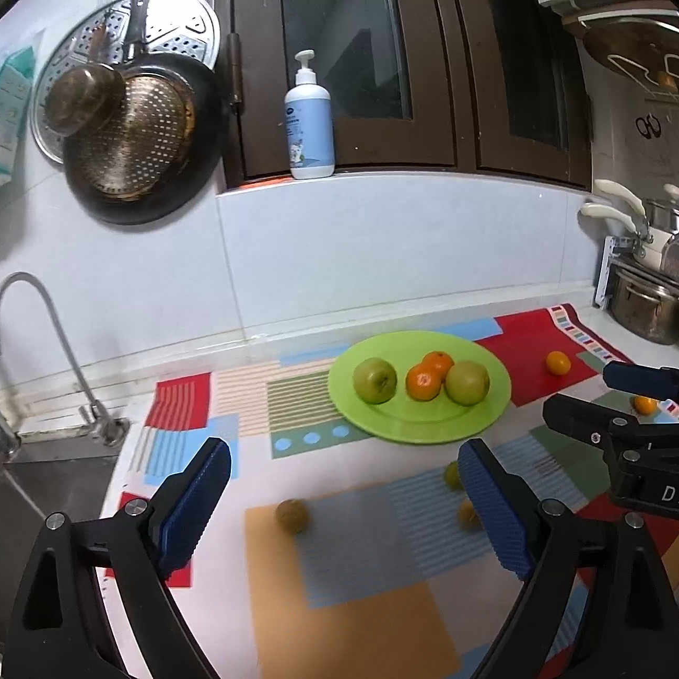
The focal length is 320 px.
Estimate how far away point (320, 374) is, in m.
0.42
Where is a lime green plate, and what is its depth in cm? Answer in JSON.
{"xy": [439, 420], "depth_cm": 32.3}
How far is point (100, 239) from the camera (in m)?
0.31
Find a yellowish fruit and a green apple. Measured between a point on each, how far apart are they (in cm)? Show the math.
Yellowish fruit: at (558, 364), depth ≈ 36.0 cm
Green apple: at (375, 375), depth ≈ 33.9 cm
Offset across the image ≈ 25.3 cm
Depth offset = 36.0 − 33.9 = 2.1 cm
Total distance = √(offset across the image² + depth offset²) = √(25.3² + 2.1²) = 25.4 cm
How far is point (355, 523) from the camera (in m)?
0.24
